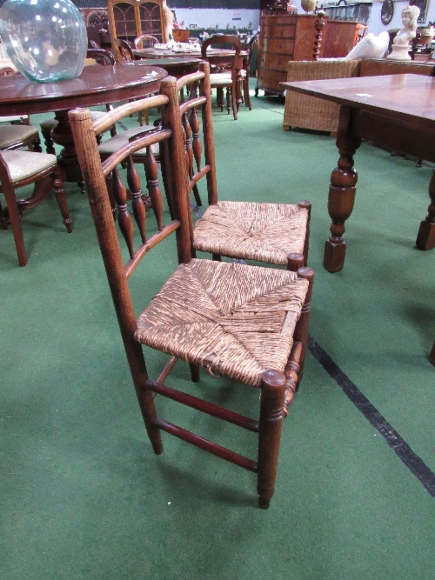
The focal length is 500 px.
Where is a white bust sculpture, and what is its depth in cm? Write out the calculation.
Pixel: (405, 34)
Opposite edges: (397, 59), (413, 6)
Apparent span = √((413 − 397)² + (59 − 6)²) = 55 px
Real span ≈ 41.4 cm
Depth = focal length × real span ÷ apparent span = 500 × 41.4 ÷ 55 = 376.4 cm
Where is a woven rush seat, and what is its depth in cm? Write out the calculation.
Pixel: (225, 318)
Opposite edges: (138, 319), (298, 317)
Apparent span = √((298 − 138)² + (319 − 317)²) = 160 px
Real span ≈ 41.8 cm
Depth = focal length × real span ÷ apparent span = 500 × 41.8 ÷ 160 = 130.6 cm
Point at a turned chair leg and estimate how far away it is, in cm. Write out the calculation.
Pixel: (270, 433)
Opposite edges: (264, 508), (274, 370)
Apparent span = √((274 − 264)² + (508 − 370)²) = 138 px
Real span ≈ 32.4 cm
Depth = focal length × real span ÷ apparent span = 500 × 32.4 ÷ 138 = 117.4 cm
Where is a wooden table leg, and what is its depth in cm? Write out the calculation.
Pixel: (341, 193)
Opposite edges: (332, 271), (349, 107)
Apparent span = √((349 − 332)² + (271 − 107)²) = 165 px
Real span ≈ 71.4 cm
Depth = focal length × real span ÷ apparent span = 500 × 71.4 ÷ 165 = 216.4 cm
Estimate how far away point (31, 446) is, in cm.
154.9
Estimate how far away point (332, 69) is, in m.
4.31
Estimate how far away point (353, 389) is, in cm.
170.0
